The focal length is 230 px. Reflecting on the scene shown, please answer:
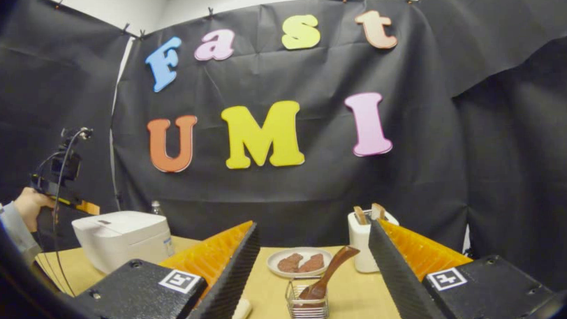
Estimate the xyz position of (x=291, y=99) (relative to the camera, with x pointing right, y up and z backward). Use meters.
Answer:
(0.032, 0.295, -0.941)

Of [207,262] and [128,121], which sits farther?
[128,121]

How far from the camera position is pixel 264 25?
0.985 metres

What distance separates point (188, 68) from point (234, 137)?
0.525 metres

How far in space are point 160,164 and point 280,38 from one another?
36.34 inches

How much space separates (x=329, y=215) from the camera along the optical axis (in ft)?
2.885

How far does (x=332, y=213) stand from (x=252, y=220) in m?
0.338

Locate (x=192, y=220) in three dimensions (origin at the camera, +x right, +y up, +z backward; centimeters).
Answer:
(-43.5, -33.3, -97.0)

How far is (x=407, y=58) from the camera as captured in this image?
0.812 metres

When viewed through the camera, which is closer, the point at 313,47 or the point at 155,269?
the point at 155,269

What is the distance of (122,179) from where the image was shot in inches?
38.69

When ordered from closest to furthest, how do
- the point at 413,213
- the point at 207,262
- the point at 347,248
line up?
the point at 207,262
the point at 347,248
the point at 413,213

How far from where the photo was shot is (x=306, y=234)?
2.933ft

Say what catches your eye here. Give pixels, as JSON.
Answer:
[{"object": "cooker", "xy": [124, 238]}]

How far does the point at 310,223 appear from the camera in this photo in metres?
0.892

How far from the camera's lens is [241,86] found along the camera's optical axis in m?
0.976

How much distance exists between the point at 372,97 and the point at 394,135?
205 millimetres

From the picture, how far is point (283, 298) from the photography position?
17.56 inches
